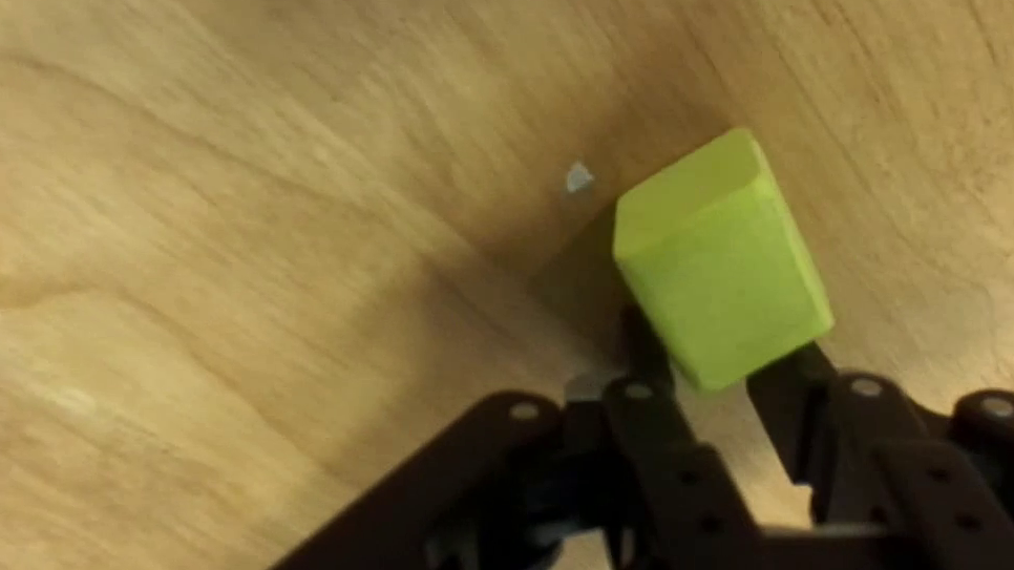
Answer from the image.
- the worktop distance from lens (mm): 146
- length estimate for the cube (mm): 42
- width (the cube) (mm): 30
- spatial distance the cube at (724, 268) to the worktop at (168, 178) (mm): 105
- the cube camera range (mm): 131
